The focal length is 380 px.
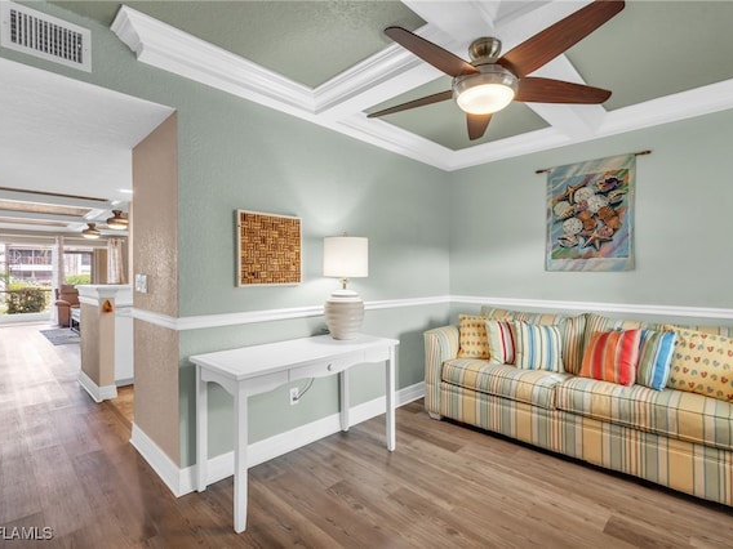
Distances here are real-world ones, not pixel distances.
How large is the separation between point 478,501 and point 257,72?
277 centimetres

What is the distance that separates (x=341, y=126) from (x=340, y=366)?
6.00 ft

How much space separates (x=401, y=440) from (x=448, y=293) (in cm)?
178

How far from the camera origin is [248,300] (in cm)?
244

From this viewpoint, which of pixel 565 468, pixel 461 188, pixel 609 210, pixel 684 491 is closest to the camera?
pixel 684 491

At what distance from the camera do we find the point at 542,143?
3309 mm

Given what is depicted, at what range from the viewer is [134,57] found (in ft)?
6.55

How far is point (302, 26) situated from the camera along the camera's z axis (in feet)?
6.21

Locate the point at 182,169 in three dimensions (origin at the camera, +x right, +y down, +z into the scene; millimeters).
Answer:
(-1039, -597, 2163)

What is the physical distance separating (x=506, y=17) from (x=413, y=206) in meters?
2.03

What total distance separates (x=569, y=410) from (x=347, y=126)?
8.39 ft

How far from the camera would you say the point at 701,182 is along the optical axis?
262 centimetres

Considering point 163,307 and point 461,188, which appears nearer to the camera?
point 163,307

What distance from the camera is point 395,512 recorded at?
6.37 ft

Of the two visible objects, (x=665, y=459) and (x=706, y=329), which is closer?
(x=665, y=459)

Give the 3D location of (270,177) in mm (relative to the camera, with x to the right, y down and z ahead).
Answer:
(-641, -654, 2543)

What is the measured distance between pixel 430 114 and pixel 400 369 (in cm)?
223

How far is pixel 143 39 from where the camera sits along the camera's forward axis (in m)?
1.88

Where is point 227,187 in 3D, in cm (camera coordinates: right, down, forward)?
(-85, -54, 234)

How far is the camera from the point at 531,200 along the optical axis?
11.3ft

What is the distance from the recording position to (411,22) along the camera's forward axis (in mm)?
1834

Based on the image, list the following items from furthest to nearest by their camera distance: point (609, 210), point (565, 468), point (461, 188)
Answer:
1. point (461, 188)
2. point (609, 210)
3. point (565, 468)

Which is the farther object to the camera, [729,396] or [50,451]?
[50,451]
